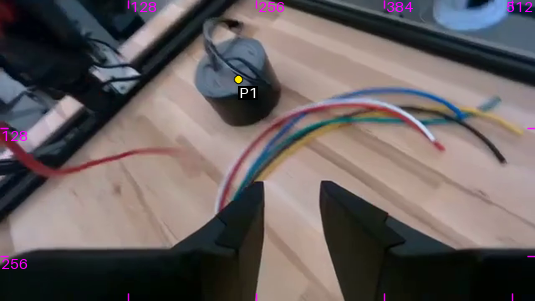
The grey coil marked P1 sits thirty-four centimetres from the camera.
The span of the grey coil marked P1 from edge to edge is thirteen centimetres.
